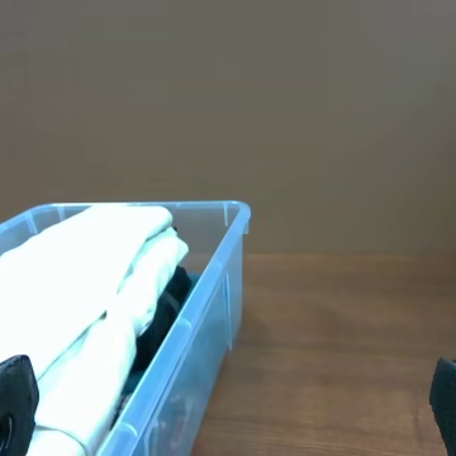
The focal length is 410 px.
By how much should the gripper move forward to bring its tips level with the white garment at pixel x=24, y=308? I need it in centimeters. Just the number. 16.2
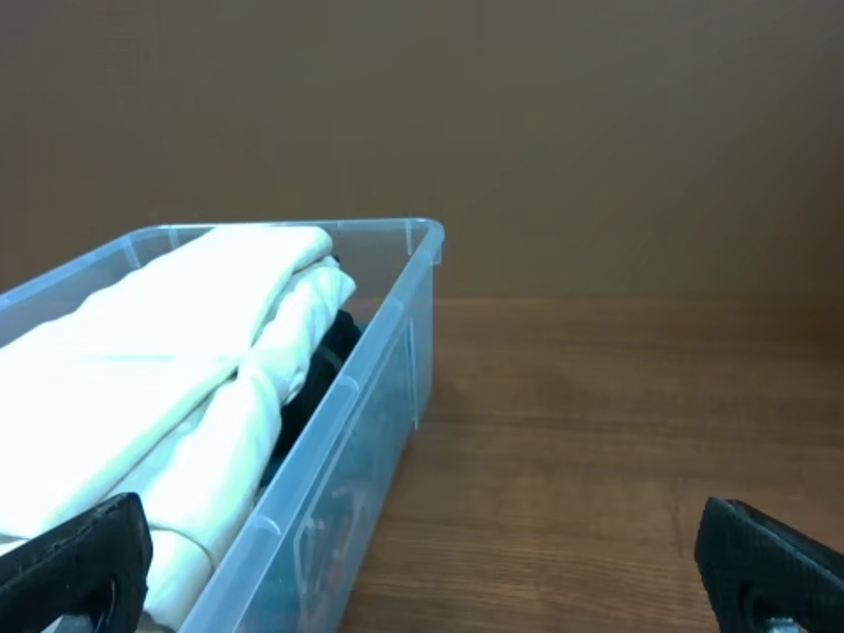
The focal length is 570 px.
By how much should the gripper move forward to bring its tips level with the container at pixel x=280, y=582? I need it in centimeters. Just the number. 5.5
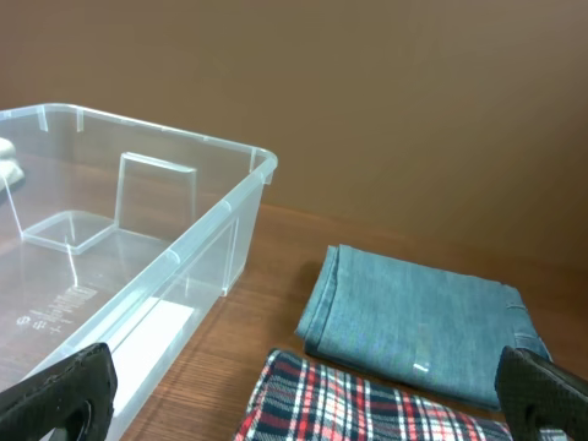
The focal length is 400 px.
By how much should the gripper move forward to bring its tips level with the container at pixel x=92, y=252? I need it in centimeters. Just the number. 30.3
